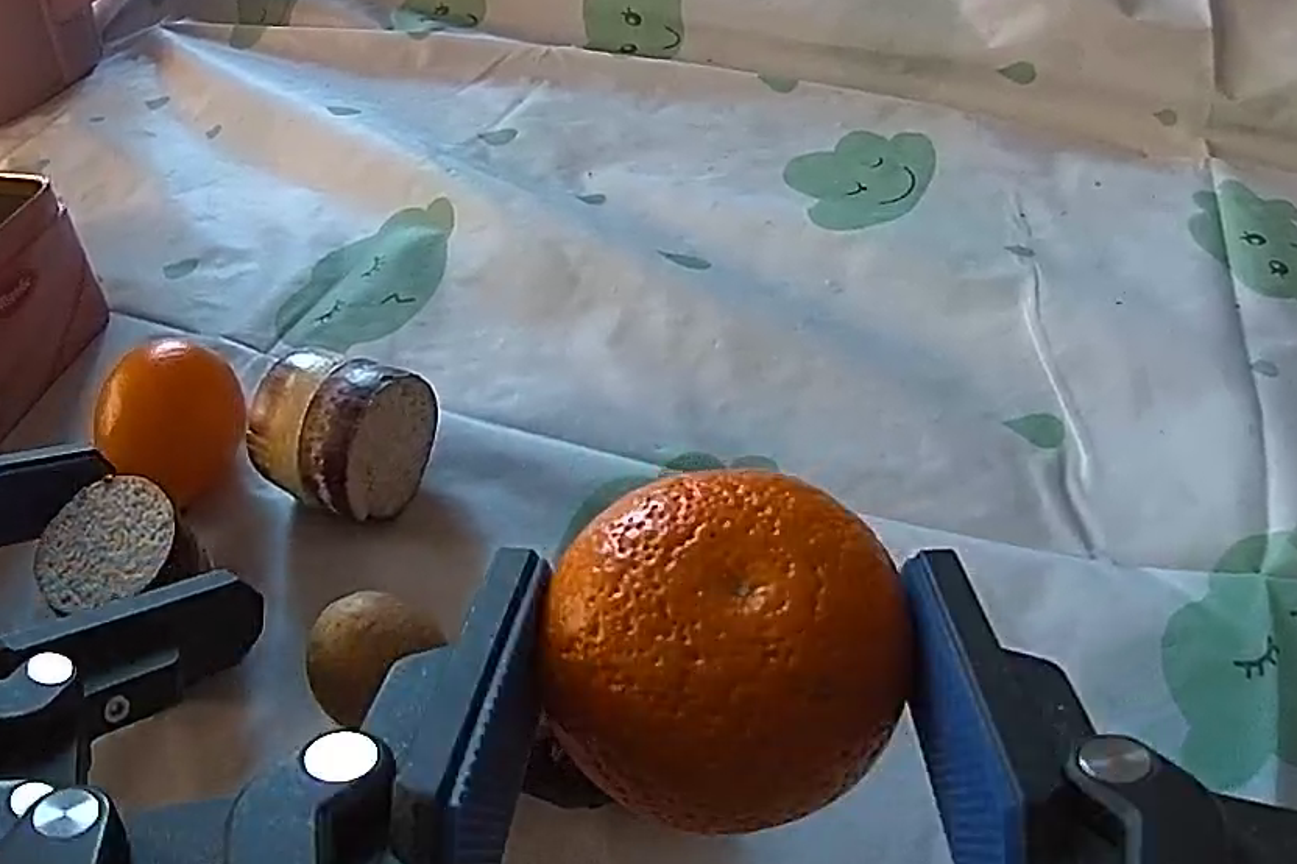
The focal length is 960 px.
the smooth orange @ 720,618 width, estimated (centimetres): 4.1
